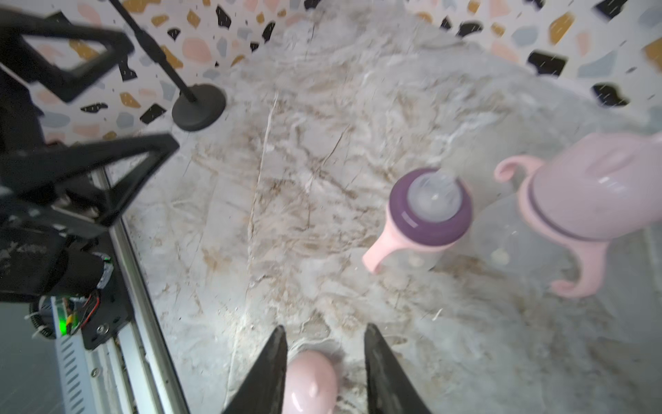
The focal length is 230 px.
* **the bottle at pixel column 428, row 207 distance along gripper axis:** 10 centimetres
* **pre-approach end effector alignment for the bottle at pixel column 428, row 207:** Right 8 centimetres / up 1 centimetre
